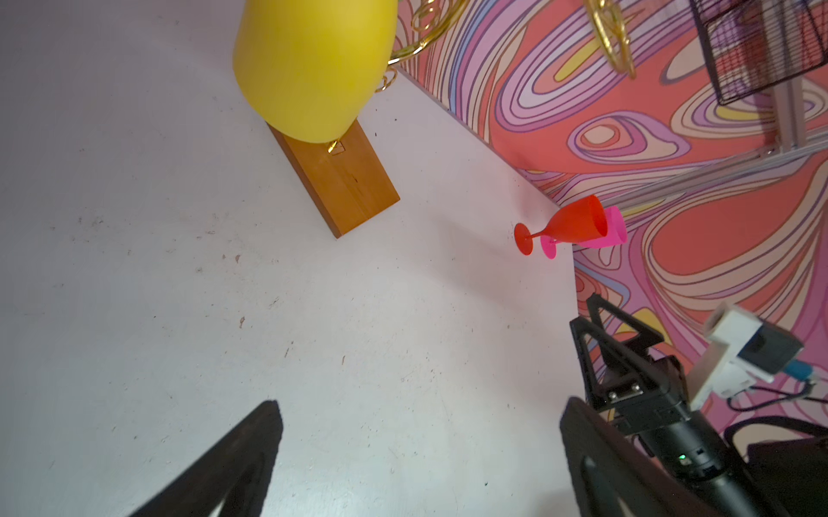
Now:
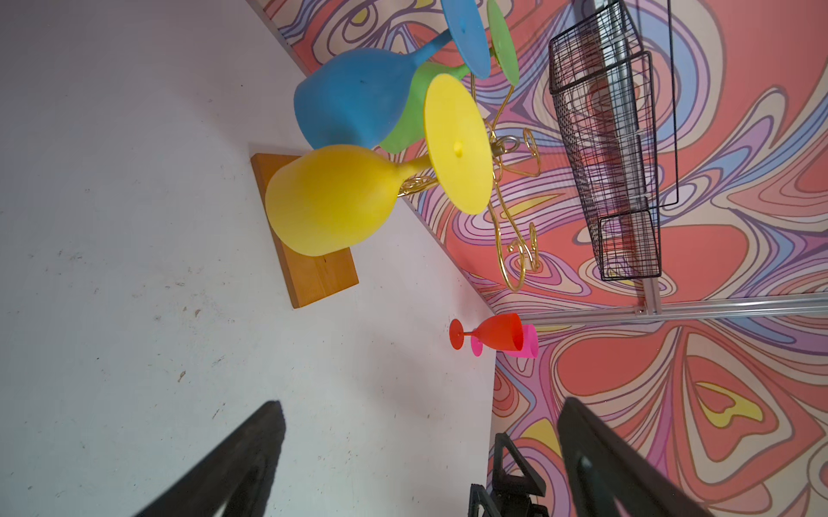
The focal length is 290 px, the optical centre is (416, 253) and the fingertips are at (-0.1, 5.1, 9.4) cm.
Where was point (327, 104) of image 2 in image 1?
out of view
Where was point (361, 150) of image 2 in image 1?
out of view
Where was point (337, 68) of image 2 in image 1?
out of view
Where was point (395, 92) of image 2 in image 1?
out of view
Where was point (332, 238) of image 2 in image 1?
[332, 107]
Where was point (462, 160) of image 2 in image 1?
out of view
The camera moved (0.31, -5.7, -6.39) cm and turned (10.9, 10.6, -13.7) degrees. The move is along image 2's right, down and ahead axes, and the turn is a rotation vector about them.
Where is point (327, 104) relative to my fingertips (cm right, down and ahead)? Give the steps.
In image 1: out of view, so can't triangulate
Estimated depth ≈ 25.1 cm
Right of the camera ≈ -7.8 cm
Down from the camera ≈ -12.1 cm
Offset = (right, down, depth) - fingertips = (-7.8, -12.1, 25.1) - (-0.1, 5.1, 9.4) = (-7.7, -17.2, 15.7) cm
Between the fingers? no
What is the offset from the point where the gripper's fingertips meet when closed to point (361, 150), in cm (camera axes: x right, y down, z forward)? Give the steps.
In image 1: out of view, so can't triangulate
Estimated depth ≈ 21.6 cm
Right of the camera ≈ -4.2 cm
Down from the camera ≈ -7.2 cm
Offset = (right, down, depth) - fingertips = (-4.2, -7.2, 21.6) - (-0.1, 5.1, 9.4) = (-4.1, -12.3, 12.2) cm
Between the fingers? no
